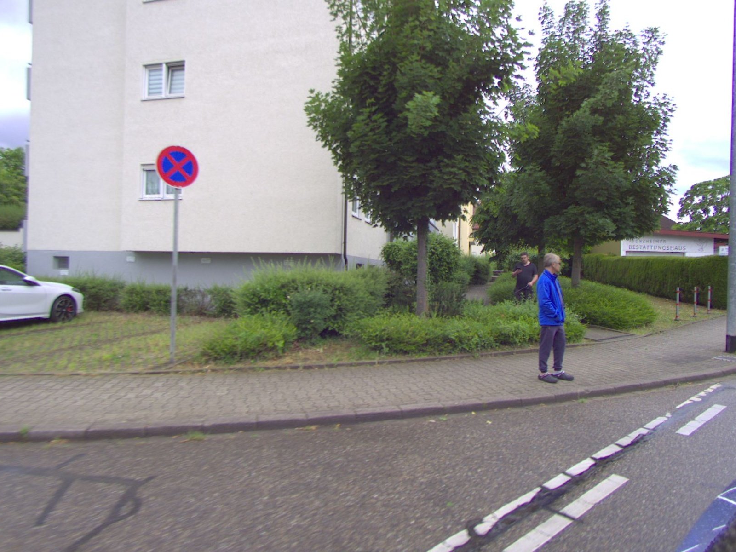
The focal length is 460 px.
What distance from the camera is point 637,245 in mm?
31571

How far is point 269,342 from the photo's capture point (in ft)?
21.9

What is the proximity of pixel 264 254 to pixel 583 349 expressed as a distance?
8309 mm

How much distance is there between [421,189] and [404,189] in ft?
1.10

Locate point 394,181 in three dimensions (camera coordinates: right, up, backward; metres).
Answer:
(0.47, 1.63, -8.09)

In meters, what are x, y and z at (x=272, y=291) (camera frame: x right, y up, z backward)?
(-1.71, -0.27, -8.16)

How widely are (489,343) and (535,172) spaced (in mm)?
6144

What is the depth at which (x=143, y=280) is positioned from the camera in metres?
13.8

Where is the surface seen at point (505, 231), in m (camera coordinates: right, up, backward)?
(5.52, 1.74, -18.40)

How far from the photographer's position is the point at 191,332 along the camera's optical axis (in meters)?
9.25

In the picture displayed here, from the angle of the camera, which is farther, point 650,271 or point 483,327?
point 650,271

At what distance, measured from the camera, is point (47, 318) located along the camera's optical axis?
35.0 ft

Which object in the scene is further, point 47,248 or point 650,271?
point 650,271

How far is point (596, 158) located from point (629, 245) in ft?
77.0

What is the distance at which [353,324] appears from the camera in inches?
298

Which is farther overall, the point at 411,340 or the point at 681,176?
the point at 681,176

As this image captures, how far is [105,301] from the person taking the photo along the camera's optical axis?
43.0 feet

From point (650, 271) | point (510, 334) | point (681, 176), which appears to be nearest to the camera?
point (510, 334)

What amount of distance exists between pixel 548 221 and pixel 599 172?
1.90 meters

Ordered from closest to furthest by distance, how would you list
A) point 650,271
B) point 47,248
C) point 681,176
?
1. point 681,176
2. point 47,248
3. point 650,271

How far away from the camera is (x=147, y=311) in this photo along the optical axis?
41.2ft

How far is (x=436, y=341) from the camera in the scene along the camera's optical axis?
24.3 feet

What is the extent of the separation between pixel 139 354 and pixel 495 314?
6.47 meters
